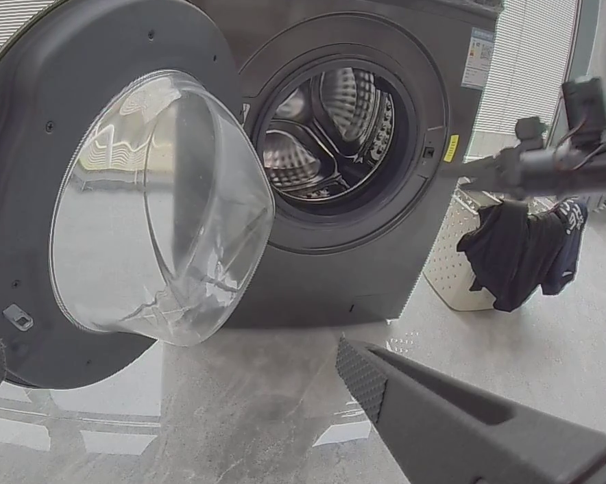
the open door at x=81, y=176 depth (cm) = 22.9
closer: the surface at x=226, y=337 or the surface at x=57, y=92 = surface at x=57, y=92
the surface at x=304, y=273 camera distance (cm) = 78.1
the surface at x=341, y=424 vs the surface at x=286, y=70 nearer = surface at x=286, y=70
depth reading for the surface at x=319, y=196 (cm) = 76.2
